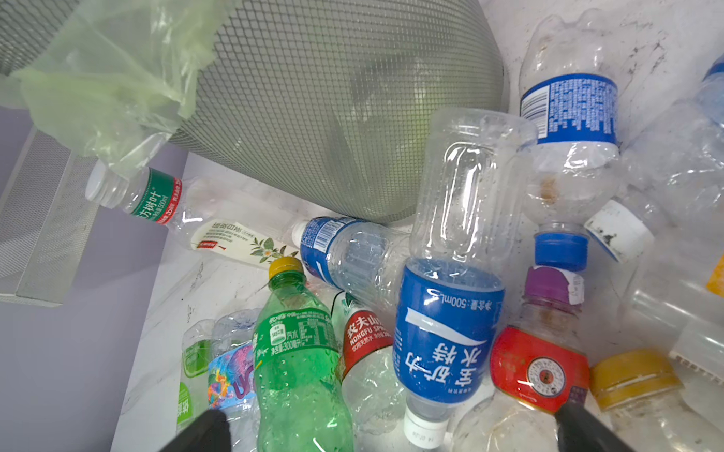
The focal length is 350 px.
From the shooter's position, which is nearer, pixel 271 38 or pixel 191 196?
pixel 271 38

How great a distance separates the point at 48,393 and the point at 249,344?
18.91 inches

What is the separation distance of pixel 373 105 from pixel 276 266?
0.169 meters

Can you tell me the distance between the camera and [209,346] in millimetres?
409

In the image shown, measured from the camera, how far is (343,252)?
293mm

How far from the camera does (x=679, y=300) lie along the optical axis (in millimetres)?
148

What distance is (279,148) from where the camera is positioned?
21.8cm

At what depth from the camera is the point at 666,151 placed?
16.8cm

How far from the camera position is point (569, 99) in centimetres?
20.8

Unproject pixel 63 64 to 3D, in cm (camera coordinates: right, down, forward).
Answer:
(-10.0, -5.1, 12.6)

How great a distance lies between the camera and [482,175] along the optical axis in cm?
19.7

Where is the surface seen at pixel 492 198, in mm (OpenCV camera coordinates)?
(77, -15, 198)

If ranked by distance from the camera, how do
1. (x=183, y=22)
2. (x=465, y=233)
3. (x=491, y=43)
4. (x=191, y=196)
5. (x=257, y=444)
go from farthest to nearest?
1. (x=191, y=196)
2. (x=491, y=43)
3. (x=257, y=444)
4. (x=465, y=233)
5. (x=183, y=22)

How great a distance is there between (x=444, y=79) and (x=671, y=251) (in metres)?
0.160

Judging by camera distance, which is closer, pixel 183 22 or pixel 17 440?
pixel 183 22

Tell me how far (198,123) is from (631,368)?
0.816ft

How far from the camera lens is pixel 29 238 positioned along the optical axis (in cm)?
60.3

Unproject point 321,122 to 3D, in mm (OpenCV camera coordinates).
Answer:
(-23, -57, 209)

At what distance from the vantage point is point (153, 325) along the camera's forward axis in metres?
0.654

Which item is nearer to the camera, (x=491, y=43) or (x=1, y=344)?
(x=491, y=43)

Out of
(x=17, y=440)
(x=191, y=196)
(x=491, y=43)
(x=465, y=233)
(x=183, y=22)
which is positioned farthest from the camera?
(x=17, y=440)

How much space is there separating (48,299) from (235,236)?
0.355m

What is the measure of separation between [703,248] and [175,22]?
240 mm
